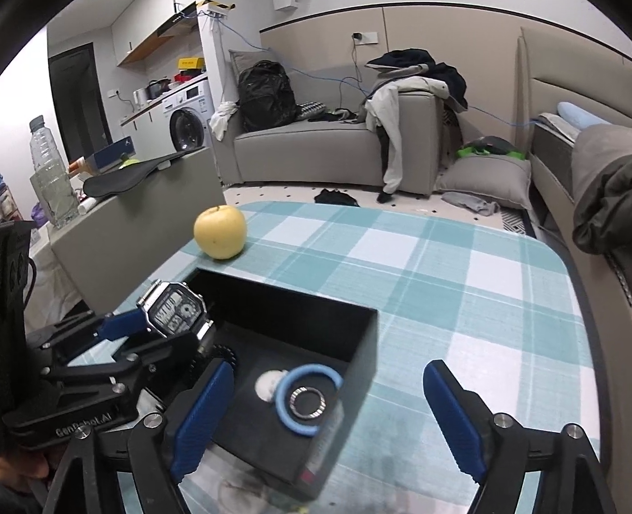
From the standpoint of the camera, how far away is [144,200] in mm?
410

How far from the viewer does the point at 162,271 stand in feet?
1.296

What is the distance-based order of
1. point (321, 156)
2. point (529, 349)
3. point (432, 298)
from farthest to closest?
point (321, 156)
point (432, 298)
point (529, 349)

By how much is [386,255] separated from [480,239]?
147 millimetres

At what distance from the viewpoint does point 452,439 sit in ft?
0.230

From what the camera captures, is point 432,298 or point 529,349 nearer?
point 529,349

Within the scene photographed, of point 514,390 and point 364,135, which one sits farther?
point 364,135

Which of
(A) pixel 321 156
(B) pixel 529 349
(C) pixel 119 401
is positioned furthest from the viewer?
(A) pixel 321 156

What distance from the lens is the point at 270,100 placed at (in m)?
1.431

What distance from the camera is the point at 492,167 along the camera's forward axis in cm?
110.7

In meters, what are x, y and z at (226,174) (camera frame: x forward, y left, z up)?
(1.762, 0.608, 0.564)

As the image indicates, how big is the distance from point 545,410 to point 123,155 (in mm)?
816

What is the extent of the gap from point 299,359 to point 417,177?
3.899 ft

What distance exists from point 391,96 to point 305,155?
1.845 ft

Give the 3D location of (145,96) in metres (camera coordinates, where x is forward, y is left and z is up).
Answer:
(2.085, 1.734, 1.675)

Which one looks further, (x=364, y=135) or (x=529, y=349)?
(x=364, y=135)

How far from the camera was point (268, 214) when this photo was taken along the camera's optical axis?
1.611ft

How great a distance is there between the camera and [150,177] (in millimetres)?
412

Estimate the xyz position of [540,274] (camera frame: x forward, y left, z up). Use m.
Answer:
(0.268, -0.285, -0.014)

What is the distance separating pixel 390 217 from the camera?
0.421 metres

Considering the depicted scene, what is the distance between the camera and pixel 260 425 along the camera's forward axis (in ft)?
0.600

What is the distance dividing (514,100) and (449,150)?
1.974 feet

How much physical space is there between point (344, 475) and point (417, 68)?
1.428 metres
